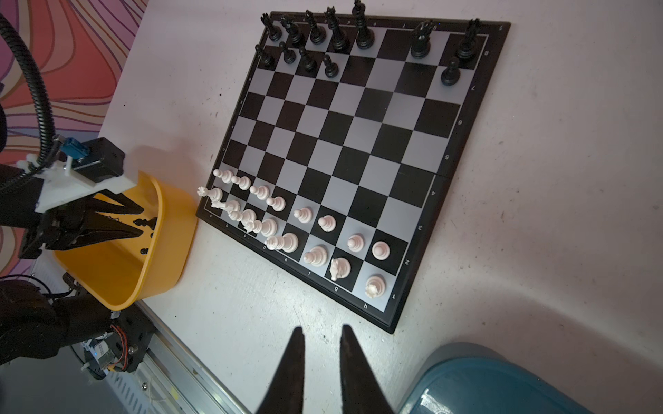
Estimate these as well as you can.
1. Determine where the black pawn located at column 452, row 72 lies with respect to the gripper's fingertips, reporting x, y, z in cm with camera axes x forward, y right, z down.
[11.8, 12.3, -16.5]
